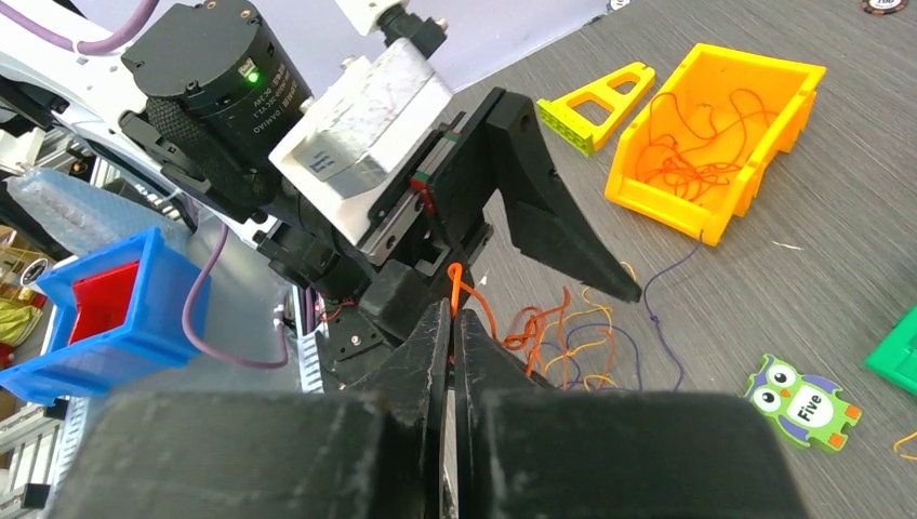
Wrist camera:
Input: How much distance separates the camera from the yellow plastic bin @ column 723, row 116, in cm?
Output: The depth of the yellow plastic bin @ column 723, row 116 is 50.8 cm.
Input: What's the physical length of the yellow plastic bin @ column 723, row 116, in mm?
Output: Judging from the image, the yellow plastic bin @ column 723, row 116 is about 184 mm long.
